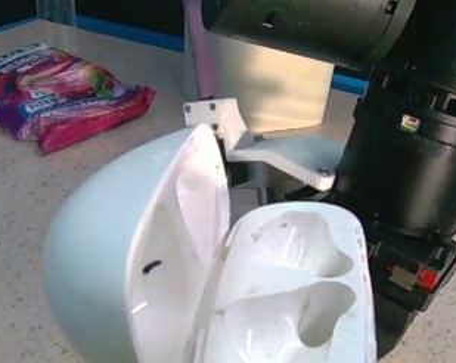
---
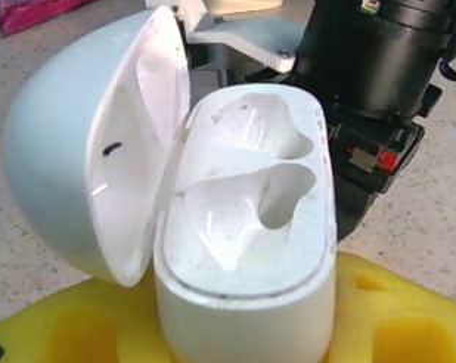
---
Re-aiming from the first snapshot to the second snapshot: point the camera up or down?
Down.
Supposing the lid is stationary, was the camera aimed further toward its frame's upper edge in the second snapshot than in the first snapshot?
No.
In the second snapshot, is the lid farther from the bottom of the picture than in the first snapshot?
Yes.
